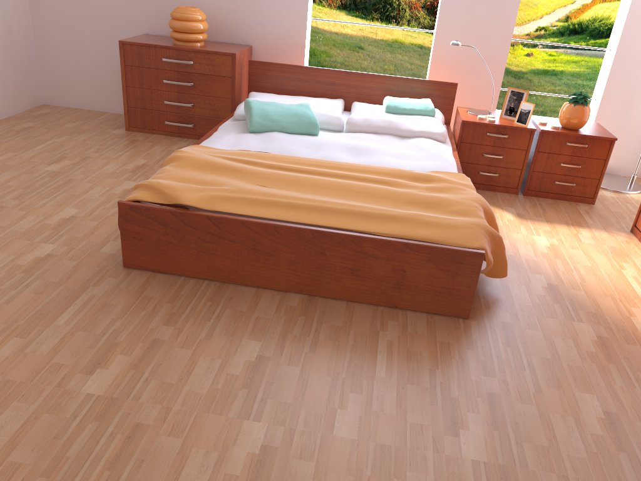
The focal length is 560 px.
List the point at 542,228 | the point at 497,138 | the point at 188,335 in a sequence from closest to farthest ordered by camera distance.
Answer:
the point at 188,335 < the point at 542,228 < the point at 497,138

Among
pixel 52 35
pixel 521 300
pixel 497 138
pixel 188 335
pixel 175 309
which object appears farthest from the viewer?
pixel 52 35

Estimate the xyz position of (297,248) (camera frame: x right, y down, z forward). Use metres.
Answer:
(-0.09, 0.03, 2.15)

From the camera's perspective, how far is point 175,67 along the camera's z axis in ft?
12.3

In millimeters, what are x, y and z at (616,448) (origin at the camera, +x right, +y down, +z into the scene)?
(874, 612, 1636)

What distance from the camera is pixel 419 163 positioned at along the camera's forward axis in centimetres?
292

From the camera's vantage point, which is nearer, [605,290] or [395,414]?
[395,414]

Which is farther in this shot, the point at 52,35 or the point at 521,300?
the point at 52,35

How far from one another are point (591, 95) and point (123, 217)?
4.95 metres

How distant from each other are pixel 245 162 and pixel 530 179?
6.10ft

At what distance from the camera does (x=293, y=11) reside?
3875mm

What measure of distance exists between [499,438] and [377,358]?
1.54ft

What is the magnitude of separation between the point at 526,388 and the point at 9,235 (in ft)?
7.31

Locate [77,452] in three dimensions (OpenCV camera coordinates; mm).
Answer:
(-638, 558, 1461)

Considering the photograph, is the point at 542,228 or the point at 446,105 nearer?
the point at 542,228

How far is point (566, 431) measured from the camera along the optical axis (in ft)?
5.52

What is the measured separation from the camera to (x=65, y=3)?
408 cm

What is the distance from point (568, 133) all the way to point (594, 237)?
678 millimetres

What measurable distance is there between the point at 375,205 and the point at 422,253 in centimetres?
33

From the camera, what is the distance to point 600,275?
103 inches

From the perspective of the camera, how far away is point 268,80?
152 inches

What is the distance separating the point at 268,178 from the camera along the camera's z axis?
2.45m

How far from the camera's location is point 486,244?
2.13 meters
